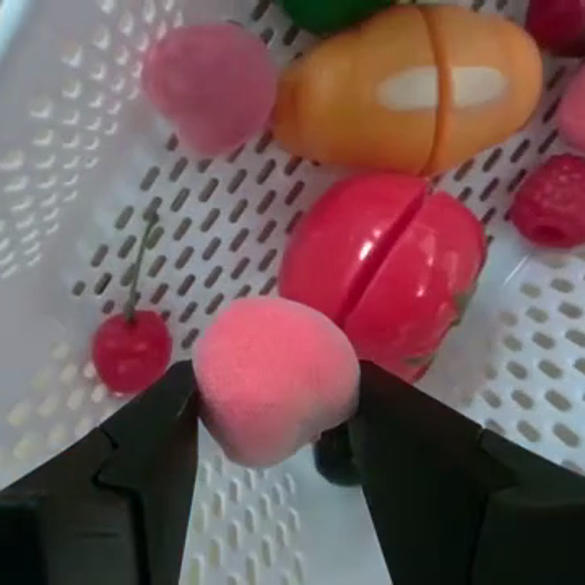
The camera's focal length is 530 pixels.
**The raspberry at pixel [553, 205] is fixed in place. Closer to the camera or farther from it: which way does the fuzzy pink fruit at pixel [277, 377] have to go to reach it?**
farther

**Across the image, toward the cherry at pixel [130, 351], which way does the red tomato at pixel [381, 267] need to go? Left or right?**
left

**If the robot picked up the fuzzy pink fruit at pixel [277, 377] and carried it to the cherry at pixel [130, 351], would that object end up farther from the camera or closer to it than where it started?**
farther

